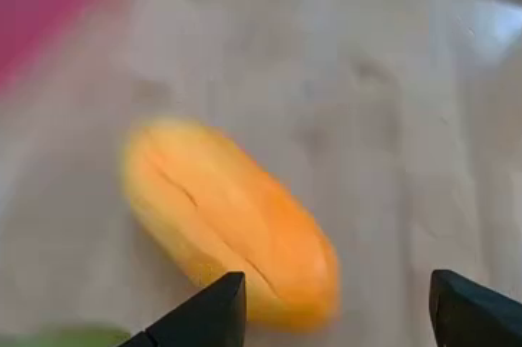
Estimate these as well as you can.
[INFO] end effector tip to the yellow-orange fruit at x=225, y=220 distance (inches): 2.5
